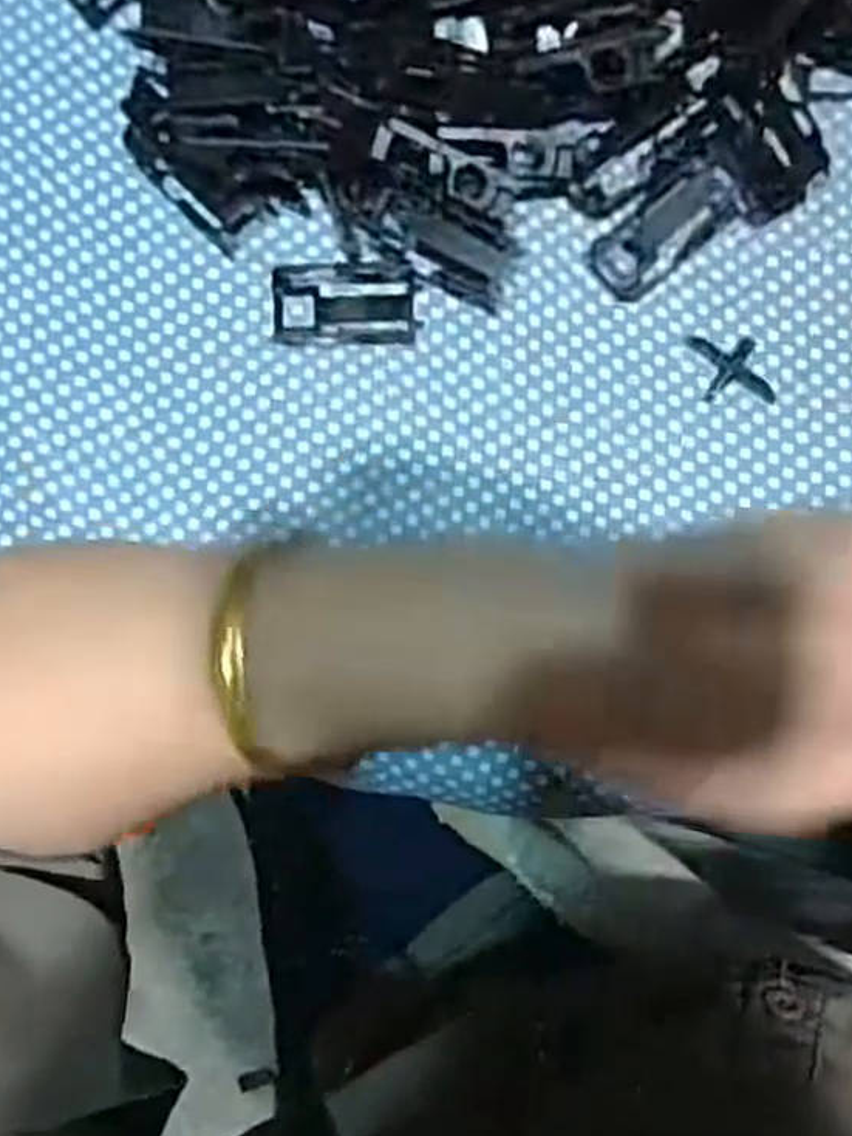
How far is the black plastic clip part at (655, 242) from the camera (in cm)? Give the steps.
Edge pixels: (600, 284), (729, 176)
Actual span: about 4.5 cm
Span in pixels = sqrt((729 - 600)^2 + (284 - 176)^2) = 168 px
Focal length: about 1080 px
Distance = focal length * actual span / span in pixels = 1080 * 4.5 / 168 = 28.9 cm
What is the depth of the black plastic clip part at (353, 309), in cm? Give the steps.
Edge pixels: (272, 303), (414, 303)
Actual span: about 3.9 cm
Span in pixels = 414 - 272 = 142 px
Distance = focal length * actual span / span in pixels = 1080 * 3.9 / 142 = 29.7 cm
